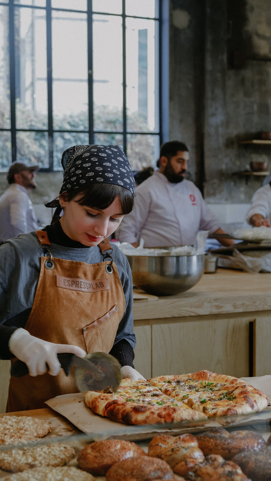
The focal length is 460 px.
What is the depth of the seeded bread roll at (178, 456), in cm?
70.4
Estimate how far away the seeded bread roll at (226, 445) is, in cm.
71.9
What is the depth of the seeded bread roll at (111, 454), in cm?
69.1
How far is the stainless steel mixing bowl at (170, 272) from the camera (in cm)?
221.9
